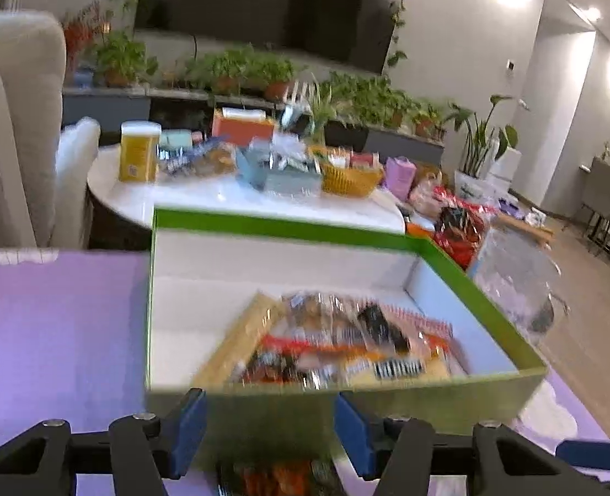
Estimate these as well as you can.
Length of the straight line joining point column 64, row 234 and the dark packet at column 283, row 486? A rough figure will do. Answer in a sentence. Between point column 64, row 234 and the dark packet at column 283, row 486, the distance is 2 ft.
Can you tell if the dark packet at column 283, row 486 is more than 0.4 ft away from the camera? yep
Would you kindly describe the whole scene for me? An open box with a green rim sits on a purple surface, holding several packaged items. Behind it is a round white table crowded with containers and packets, with a row of leafy green plants beneath a large dark screen. The dark tips of a gripper are visible along the bottom edge.
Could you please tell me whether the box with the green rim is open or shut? The box with the green rim is open at the top.
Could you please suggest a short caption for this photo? Open box of packets in a living room
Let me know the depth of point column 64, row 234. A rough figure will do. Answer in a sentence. Point column 64, row 234 lies at roughly 2 ft from the camera.
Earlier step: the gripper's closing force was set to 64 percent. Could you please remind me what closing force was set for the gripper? The gripper's closing force was set to 64 percent.
